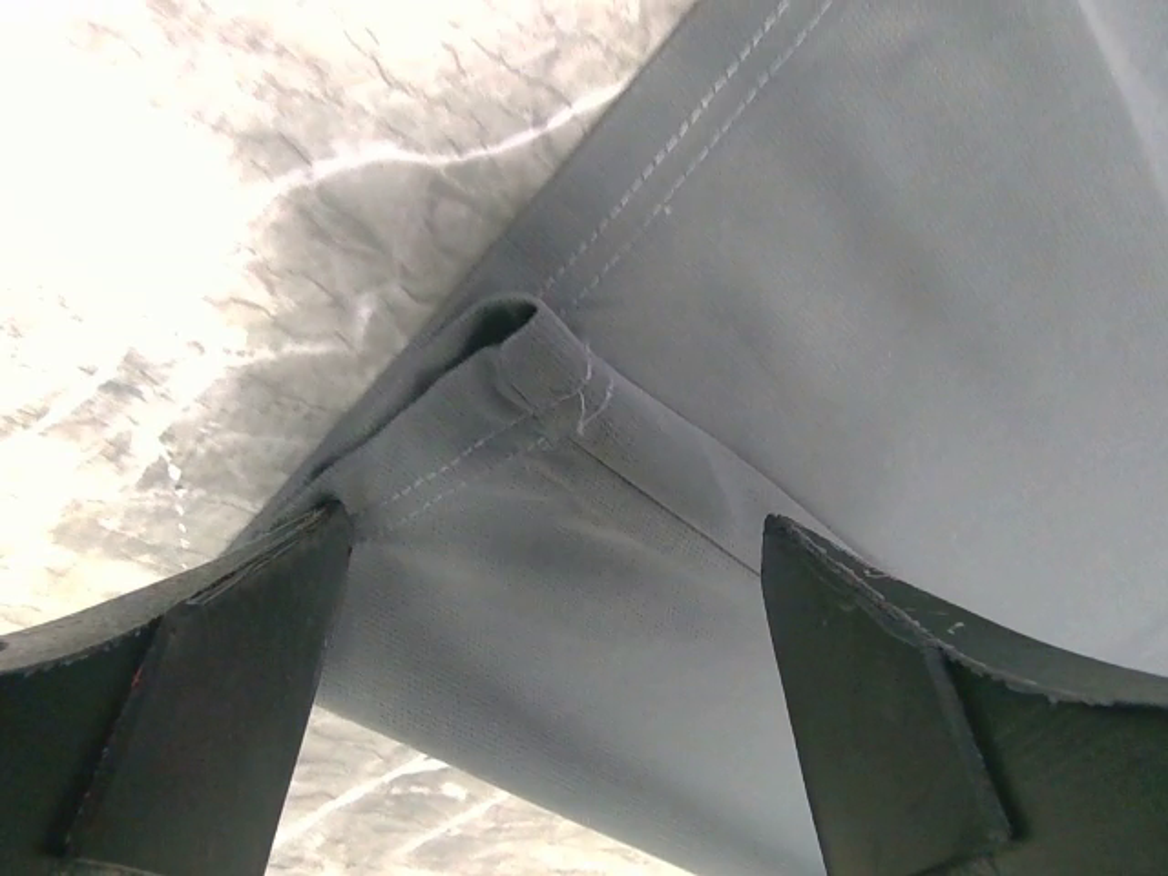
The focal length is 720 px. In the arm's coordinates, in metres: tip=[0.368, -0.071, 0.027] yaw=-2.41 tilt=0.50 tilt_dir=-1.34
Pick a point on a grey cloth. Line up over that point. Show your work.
Grey cloth: pixel (842, 287)
Going straight down, the gripper lands at: (541, 498)
Gap right in the picture: about 0.067 m
Gap up in the picture: about 0.043 m
Picture right, in the arm's axes = (cos(yaw), sin(yaw)) = (cos(-2.41), sin(-2.41)) = (-0.744, -0.668)
Picture up, in the arm's axes = (-sin(yaw), cos(yaw)) = (0.668, -0.744)
Move = gap right * picture right + gap up * picture up = 0.067 * (-0.744, -0.668) + 0.043 * (0.668, -0.744) = (-0.021, -0.077) m
New position = tip + move = (0.368, -0.071) + (-0.021, -0.077) = (0.347, -0.148) m
Distance to move = sqrt((-0.021)^2 + (-0.077)^2) = 0.080 m
Lined up to begin with (within 0.02 m)? 0.080 >= 0.02, so no
